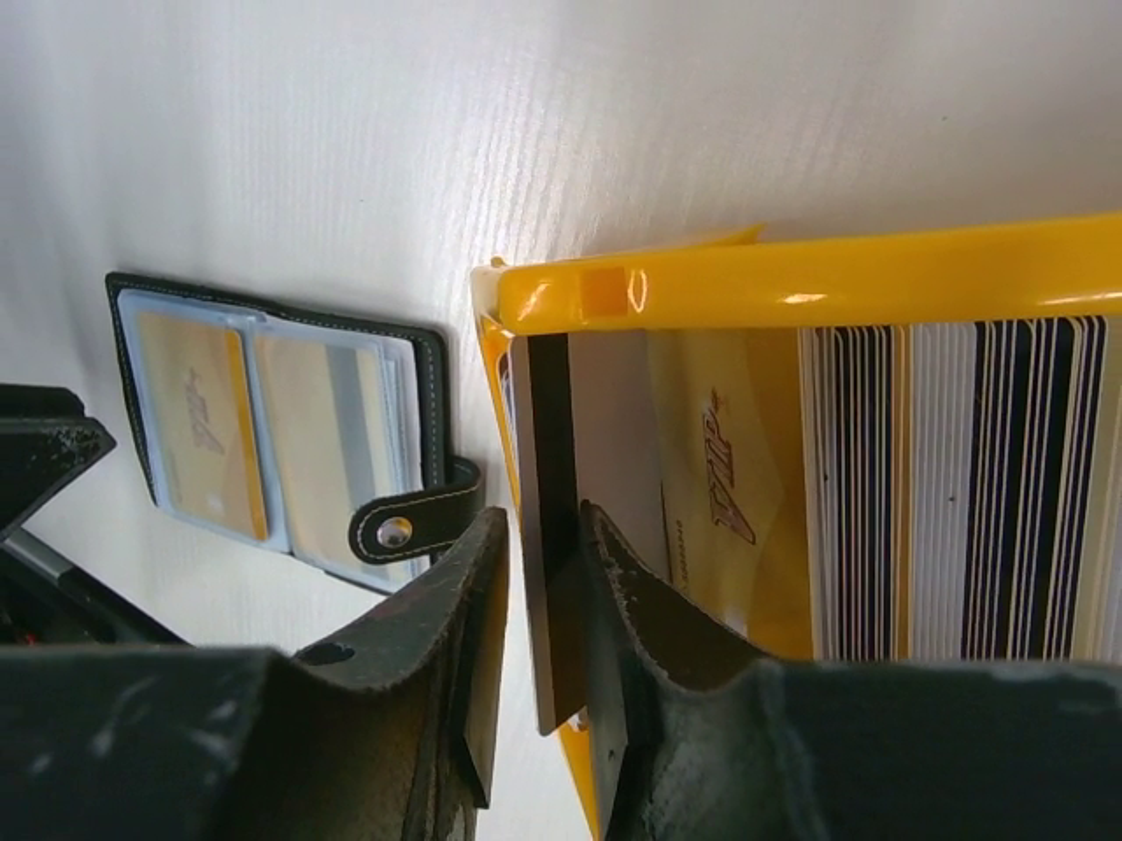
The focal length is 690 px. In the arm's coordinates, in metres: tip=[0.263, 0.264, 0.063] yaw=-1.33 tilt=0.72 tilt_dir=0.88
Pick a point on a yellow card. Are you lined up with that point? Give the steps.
Yellow card: at (193, 360)
Where the gripper would land if it went straight down: (628, 450)
Offset right in the image ≈ -0.165 m
Offset up in the image ≈ 0.010 m
Image right, in the arm's axes = (cos(yaw), sin(yaw)) = (cos(-1.33), sin(-1.33)) = (0.238, -0.971)
Image up, in the arm's axes = (-sin(yaw), cos(yaw)) = (0.971, 0.238)
Move = offset right · image right + offset up · image up = -0.165 · (0.238, -0.971) + 0.010 · (0.971, 0.238) = (-0.030, 0.163) m
Goal = tip + move = (0.263, 0.264) + (-0.030, 0.163) = (0.233, 0.427) m
Distance to move = √((-0.030)² + 0.163²) = 0.166 m
Lined up (within 0.02 m)? 0.166 ≥ 0.02, so no
